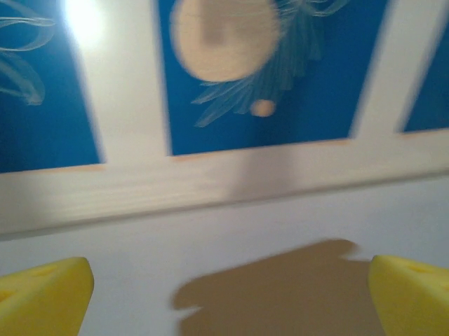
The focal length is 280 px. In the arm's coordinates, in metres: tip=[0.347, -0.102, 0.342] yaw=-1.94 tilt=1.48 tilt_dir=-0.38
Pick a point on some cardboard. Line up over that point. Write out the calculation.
Cardboard: at (280, 295)
Going straight down, the gripper lands: below the picture
Error right in the picture ≈ 0.094 m
Error up in the picture ≈ 0.209 m
Picture right, in the arm's axes = (cos(yaw), sin(yaw)) = (cos(-1.94), sin(-1.94)) = (-0.361, -0.933)
Picture up, in the arm's axes = (-sin(yaw), cos(yaw)) = (0.933, -0.361)
Move = error right * picture right + error up * picture up = 0.094 * (-0.361, -0.933) + 0.209 * (0.933, -0.361) = (0.161, -0.163) m
New position = tip + move = (0.347, -0.102) + (0.161, -0.163) = (0.508, -0.265) m
Distance to move = sqrt(0.161^2 + (-0.163)^2) = 0.229 m
Lined up to begin with (within 0.02 m)? 0.229 >= 0.02, so no
